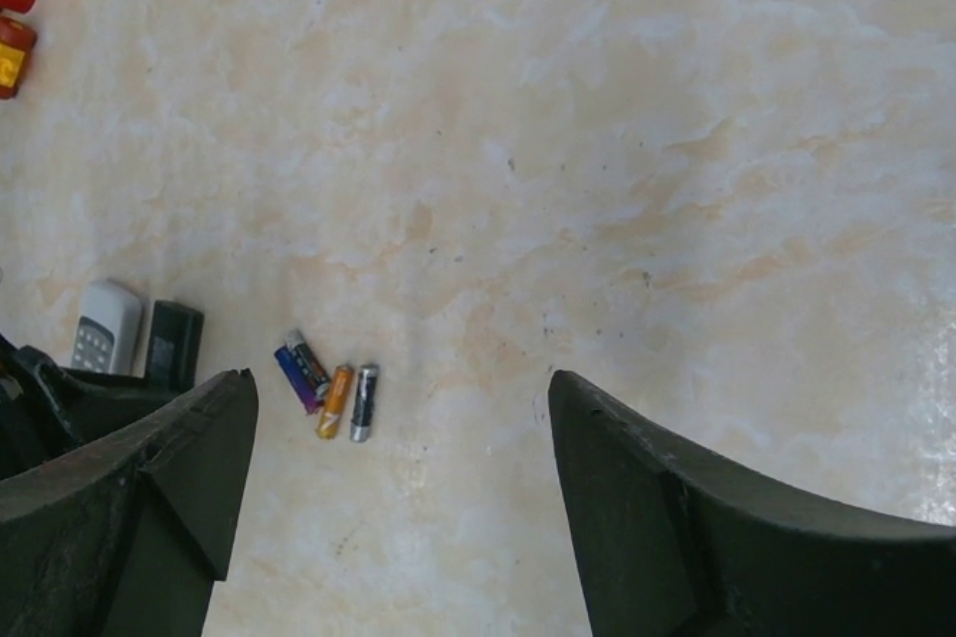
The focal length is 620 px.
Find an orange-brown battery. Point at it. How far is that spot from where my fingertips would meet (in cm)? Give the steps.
Where the fingertips would meet: at (397, 382), depth ≈ 14.9 cm
Orange-brown battery: at (344, 374), depth ≈ 34.9 cm
Ahead = object depth − fingertip depth = 34.9 − 14.9 = 20.0 cm
Right of the fingertips ≈ -3.5 cm
Down from the fingertips ≈ 2.4 cm
Straight-line distance = √(ahead² + right² + down²) = √(20.0² + (-3.5)² + 2.4²) = 20.4 cm
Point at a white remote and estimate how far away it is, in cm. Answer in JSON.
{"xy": [111, 306], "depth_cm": 44.0}
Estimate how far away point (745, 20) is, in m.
0.253
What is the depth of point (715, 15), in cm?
25.8
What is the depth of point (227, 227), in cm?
40.1
